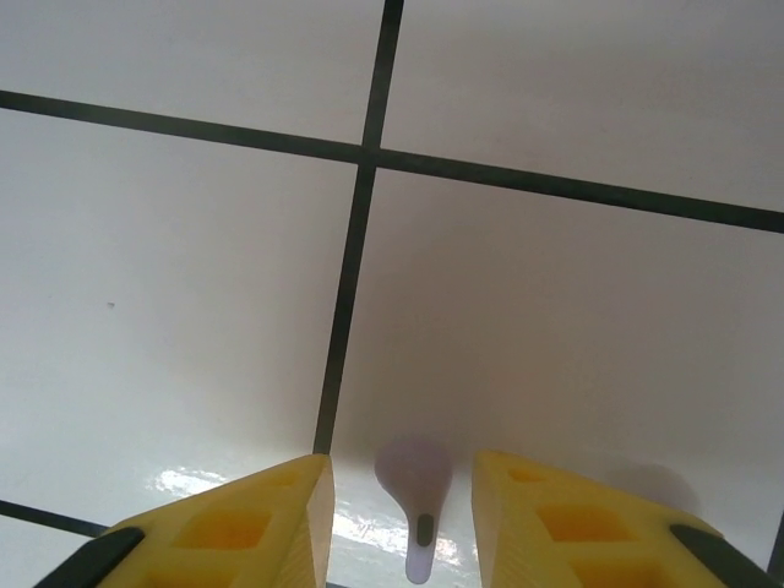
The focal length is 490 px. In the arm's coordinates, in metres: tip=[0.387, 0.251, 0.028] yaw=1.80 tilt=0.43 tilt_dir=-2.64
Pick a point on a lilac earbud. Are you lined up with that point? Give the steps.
Lilac earbud: pixel (414, 480)
Spot straight below the gripper: (409, 451)
Offset right in the image: about 0.002 m
Offset up in the image: about -0.007 m
Image right, in the arm's axes = (cos(yaw), sin(yaw)) = (cos(1.80), sin(1.80)) = (-0.227, 0.974)
Image up, in the arm's axes = (-sin(yaw), cos(yaw)) = (-0.974, -0.227)
Move = offset right * image right + offset up * image up = 0.002 * (-0.227, 0.974) + (-0.007) * (-0.974, -0.227) = (0.006, 0.004) m
New position = tip + move = (0.387, 0.251) + (0.006, 0.004) = (0.393, 0.255) m
Distance to move = sqrt(0.006^2 + 0.004^2) = 0.007 m
Lined up (within 0.02 m)? 0.007 < 0.02, so yes
